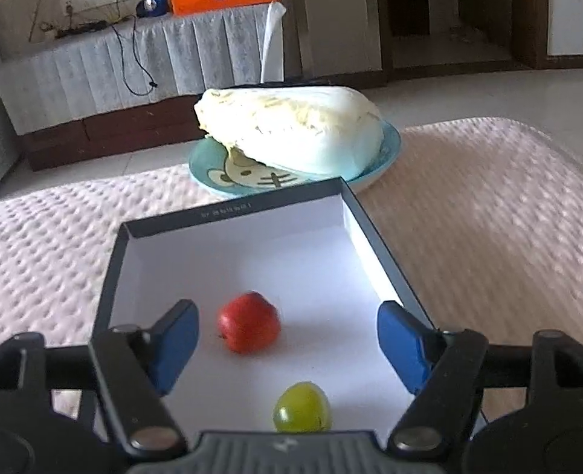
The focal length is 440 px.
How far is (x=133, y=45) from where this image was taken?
151.5 cm

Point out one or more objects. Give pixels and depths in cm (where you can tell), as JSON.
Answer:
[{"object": "red fruit", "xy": [249, 322], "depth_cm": 25.0}, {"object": "blue plate", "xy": [209, 173]}, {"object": "white floor", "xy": [299, 263], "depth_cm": 32.7}, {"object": "cabbage", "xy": [293, 130], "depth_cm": 38.1}, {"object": "small green fruit", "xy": [302, 409], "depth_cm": 19.9}]

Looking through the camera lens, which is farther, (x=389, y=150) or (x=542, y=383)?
(x=389, y=150)

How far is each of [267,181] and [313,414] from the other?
0.914ft

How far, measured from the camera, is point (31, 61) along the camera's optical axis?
4.879 feet

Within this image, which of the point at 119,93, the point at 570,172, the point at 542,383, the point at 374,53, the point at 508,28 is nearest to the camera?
the point at 542,383

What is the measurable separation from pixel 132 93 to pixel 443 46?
2042mm

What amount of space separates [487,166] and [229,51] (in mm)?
1393

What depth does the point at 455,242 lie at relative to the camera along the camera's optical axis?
1.075 feet

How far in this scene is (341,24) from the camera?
6.332ft

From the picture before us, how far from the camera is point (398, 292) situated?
248mm

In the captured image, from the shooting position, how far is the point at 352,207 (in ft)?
1.048

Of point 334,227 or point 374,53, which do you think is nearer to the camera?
point 334,227

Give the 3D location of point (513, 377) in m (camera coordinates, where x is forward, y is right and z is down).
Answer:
(0.083, 0.046, 0.030)

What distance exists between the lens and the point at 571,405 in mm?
58

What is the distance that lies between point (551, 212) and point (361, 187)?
6.68 inches

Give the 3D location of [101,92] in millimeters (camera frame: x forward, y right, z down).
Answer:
(1607, -758, -563)

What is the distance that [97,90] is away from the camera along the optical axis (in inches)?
63.03
